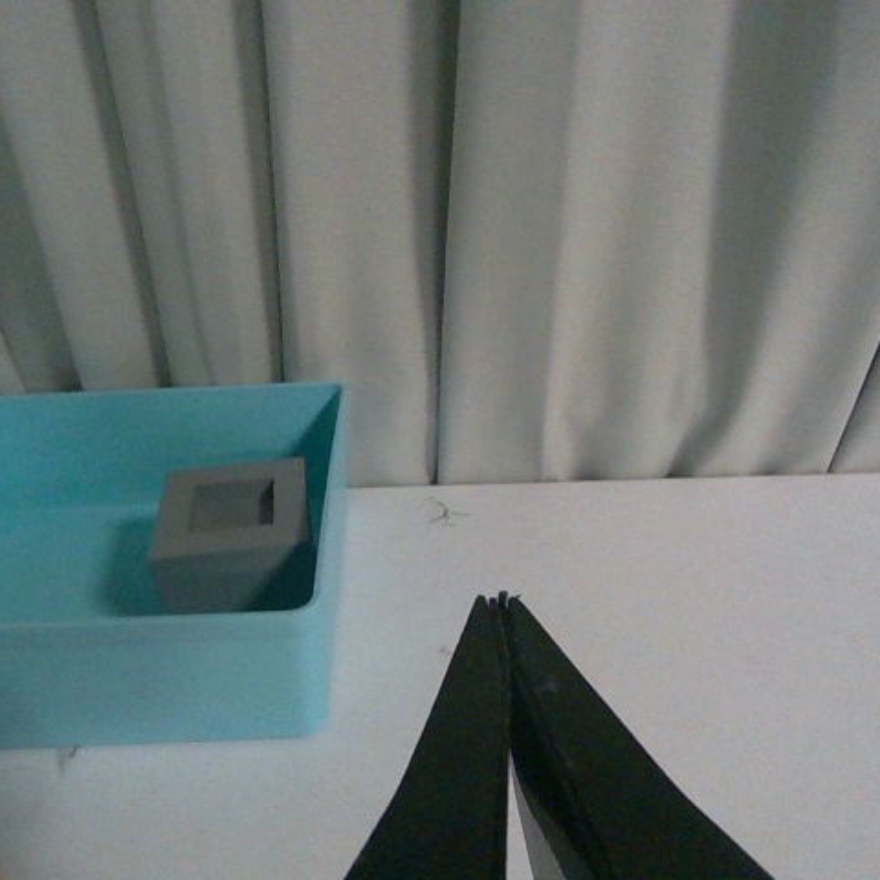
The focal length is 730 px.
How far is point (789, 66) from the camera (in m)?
0.417
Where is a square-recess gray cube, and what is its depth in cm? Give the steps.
Pixel: (231, 523)
Opposite edges: (153, 545), (308, 530)
Apparent size = √((308 - 153)² + (545 - 530)²) = 156 px
Physical size ≈ 8.8 cm
Depth = focal length × physical size / apparent size = 730 × 8.8 / 156 = 41.2 cm
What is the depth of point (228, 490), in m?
0.459
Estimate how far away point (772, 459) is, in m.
0.582
